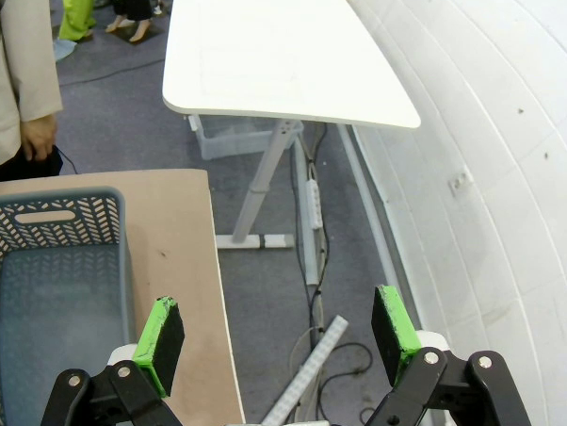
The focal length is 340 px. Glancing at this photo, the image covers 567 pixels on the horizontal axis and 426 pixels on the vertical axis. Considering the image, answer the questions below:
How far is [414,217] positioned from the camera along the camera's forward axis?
1.50 metres

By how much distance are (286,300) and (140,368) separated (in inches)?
52.96

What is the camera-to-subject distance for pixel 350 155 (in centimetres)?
189.3

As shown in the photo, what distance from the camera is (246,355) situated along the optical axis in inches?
49.01

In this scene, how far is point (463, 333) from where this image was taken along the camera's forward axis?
119.4 centimetres

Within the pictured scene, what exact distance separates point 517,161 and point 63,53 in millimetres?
2465

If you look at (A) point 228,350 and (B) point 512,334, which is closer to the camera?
(A) point 228,350

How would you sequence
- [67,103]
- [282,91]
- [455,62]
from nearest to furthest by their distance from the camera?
[282,91]
[455,62]
[67,103]

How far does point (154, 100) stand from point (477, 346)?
195.6cm

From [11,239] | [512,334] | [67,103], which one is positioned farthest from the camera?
[67,103]

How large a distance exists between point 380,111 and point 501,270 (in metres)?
0.76

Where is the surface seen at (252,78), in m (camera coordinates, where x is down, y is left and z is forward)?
(-0.282, 0.064, 0.685)

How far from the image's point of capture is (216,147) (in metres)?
1.59

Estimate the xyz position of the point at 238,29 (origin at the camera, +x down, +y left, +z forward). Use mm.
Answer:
(-461, 112, 776)

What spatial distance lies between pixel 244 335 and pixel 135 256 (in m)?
0.95

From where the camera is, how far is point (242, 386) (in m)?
1.18

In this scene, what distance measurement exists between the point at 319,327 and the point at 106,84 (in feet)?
5.65

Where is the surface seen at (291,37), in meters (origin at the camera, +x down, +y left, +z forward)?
(-0.459, -0.020, 0.818)

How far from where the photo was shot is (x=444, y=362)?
0.09m

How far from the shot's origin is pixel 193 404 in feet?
1.18

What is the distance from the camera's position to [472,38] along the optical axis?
1077mm

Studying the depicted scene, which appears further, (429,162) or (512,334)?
(429,162)

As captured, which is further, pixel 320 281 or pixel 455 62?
pixel 320 281
